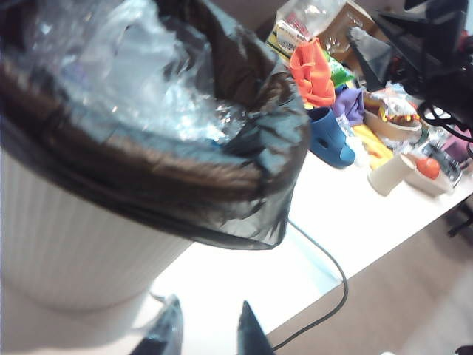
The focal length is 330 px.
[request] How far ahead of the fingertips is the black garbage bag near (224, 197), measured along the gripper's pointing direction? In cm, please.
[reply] 9.6
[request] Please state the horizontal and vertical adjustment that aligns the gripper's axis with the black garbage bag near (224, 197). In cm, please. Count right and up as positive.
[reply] (-0.2, -2.2)
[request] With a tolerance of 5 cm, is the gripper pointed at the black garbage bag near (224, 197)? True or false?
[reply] True
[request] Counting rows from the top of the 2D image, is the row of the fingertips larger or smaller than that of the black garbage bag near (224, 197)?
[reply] Larger
